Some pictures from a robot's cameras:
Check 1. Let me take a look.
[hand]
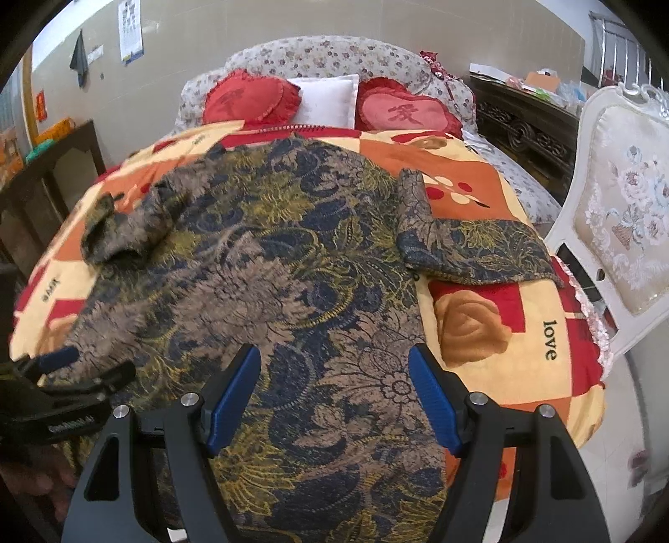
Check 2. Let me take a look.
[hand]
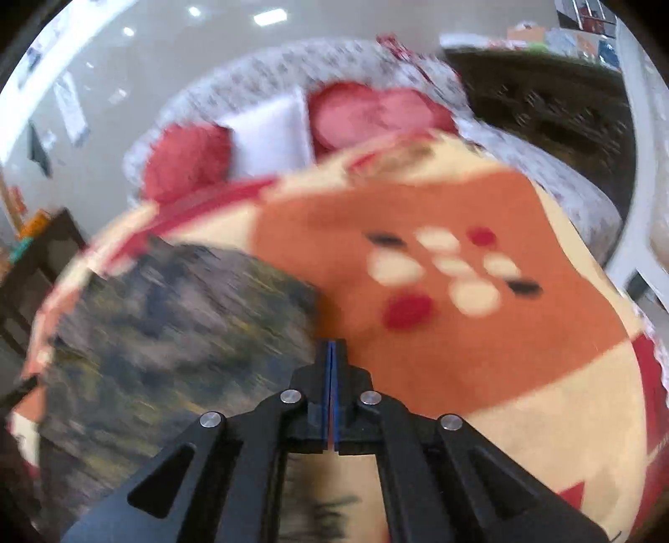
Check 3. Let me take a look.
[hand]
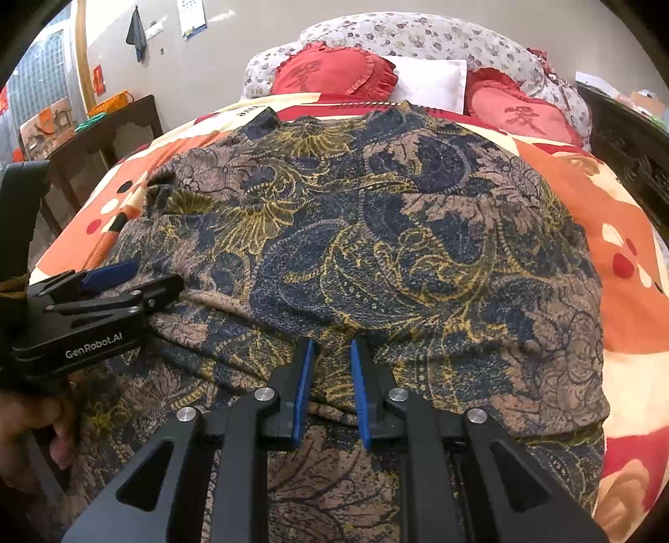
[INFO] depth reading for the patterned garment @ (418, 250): 132 mm
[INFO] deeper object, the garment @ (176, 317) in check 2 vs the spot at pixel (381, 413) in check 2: the garment @ (176, 317) in check 2
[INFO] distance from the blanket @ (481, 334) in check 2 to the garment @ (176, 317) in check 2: 229 mm
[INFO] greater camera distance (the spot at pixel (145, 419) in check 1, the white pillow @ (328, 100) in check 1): the white pillow @ (328, 100) in check 1
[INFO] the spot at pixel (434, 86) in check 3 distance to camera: 519 mm
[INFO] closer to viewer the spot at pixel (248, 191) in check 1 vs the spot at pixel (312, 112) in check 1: the spot at pixel (248, 191) in check 1
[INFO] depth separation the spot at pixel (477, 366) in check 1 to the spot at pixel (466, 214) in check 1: 118 mm
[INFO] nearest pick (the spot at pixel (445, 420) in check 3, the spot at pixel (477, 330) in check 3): the spot at pixel (445, 420) in check 3
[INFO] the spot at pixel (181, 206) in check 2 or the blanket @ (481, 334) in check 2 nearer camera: the blanket @ (481, 334) in check 2
